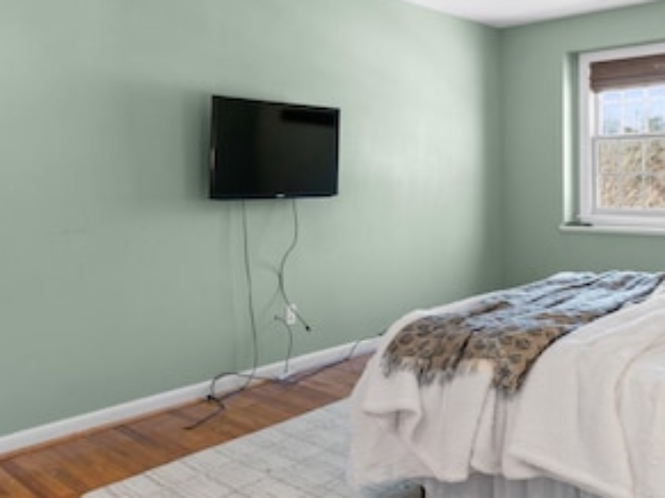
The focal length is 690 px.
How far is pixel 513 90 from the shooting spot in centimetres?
563

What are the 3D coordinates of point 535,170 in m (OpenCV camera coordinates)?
(1.68, -0.66, 5.51)

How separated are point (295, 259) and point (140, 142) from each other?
4.06 feet

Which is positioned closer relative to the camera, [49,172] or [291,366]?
[49,172]

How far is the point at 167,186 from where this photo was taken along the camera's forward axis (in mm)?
3666

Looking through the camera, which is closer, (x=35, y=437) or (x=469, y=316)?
(x=469, y=316)

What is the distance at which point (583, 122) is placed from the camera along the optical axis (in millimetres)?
5310

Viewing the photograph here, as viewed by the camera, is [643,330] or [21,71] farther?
[21,71]

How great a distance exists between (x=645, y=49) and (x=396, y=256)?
2412mm

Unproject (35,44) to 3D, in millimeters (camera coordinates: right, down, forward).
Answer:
(-1334, -934, 3143)

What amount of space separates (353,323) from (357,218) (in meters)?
0.71

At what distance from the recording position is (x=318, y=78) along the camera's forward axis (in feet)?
14.2

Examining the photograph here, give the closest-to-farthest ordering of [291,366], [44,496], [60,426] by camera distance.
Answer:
[44,496], [60,426], [291,366]

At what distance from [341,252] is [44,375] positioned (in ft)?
6.42

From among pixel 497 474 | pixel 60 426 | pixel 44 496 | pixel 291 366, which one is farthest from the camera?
pixel 291 366

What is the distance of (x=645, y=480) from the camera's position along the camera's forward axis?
1871mm

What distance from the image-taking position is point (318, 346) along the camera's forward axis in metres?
4.50

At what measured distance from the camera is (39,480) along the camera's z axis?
9.69ft

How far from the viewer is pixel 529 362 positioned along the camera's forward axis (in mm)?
2166

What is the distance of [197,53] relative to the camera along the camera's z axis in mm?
3714

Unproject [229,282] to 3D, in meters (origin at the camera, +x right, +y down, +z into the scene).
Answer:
(-0.57, 0.17, 3.99)

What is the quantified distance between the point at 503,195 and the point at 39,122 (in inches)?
150

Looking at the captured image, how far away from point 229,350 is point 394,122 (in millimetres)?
1987
